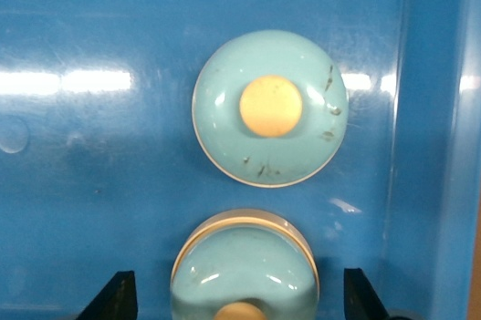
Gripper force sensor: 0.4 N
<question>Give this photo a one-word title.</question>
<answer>Domes</answer>
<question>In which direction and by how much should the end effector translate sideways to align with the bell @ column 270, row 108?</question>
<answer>right 1.3cm</answer>
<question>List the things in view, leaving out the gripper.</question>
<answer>two domed objects with knobs, a blue bin</answer>
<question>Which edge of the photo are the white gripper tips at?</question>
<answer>The bottom edge, but they're black.</answer>
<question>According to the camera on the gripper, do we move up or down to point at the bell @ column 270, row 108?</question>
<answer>up</answer>
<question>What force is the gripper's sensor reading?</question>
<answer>The gripper force sensor reads 0.4 N.</answer>
